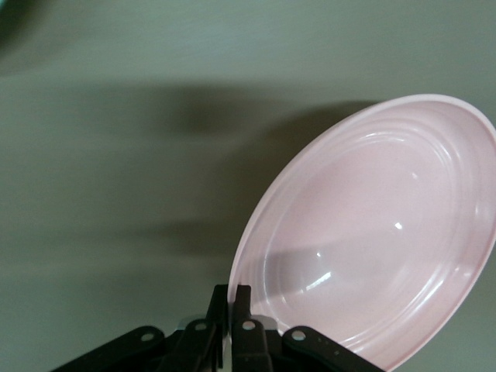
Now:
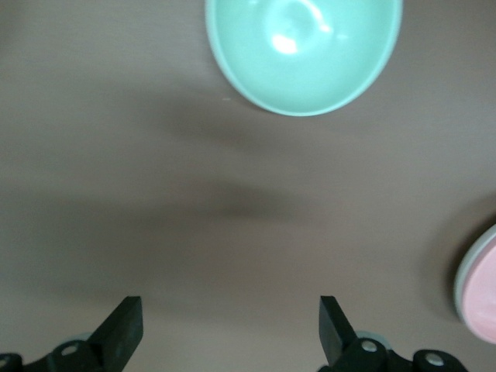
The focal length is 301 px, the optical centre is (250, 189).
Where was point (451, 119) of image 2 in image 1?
out of view
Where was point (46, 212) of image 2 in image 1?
[197, 221]
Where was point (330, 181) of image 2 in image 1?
out of view
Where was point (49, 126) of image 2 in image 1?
[186, 91]
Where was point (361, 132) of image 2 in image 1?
out of view
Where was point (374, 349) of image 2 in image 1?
on the gripper
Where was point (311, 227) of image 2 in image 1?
out of view
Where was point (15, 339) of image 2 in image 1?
out of view
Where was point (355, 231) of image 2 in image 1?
out of view
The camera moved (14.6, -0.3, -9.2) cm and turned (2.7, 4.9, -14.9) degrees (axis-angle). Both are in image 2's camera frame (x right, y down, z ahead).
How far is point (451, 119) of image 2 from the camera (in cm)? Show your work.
Match in image 1: out of view, so can't triangulate
Depth ≈ 30.1 cm
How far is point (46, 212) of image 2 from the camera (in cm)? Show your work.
Match in image 1: (197, 221)
Lens distortion: small
With the camera's turn undone = (197, 221) rotated by (-2.7, -4.9, 14.9) degrees = (161, 218)
Shift in x = 161 - 46 = 115 px
Pixels from centre = 161 - 250 = -89 px
Depth = (focal length × move right - pixels from centre × move ahead) / shift = (301 × 14.6 - (-89) × (-9.2)) / 115 = (4394.6 - 818.8) / 115 = 3575.8 / 115 = 31.1 cm
